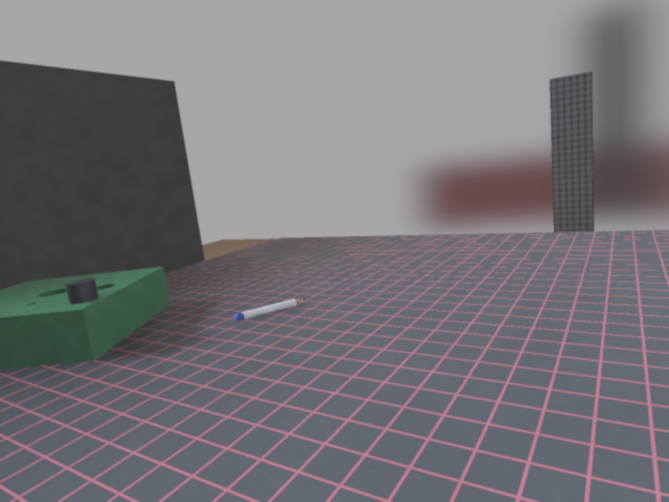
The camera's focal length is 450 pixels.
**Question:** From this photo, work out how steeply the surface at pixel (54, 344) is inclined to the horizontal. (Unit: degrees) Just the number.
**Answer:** 90

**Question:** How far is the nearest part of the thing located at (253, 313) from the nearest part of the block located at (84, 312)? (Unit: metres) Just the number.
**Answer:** 0.13

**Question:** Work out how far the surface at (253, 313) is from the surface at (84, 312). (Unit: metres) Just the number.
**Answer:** 0.18

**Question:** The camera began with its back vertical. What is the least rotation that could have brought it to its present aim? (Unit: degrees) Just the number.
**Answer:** 10

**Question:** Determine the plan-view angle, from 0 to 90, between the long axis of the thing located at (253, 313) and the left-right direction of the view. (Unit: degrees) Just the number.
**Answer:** 29

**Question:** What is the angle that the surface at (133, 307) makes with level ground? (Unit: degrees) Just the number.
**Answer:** 90

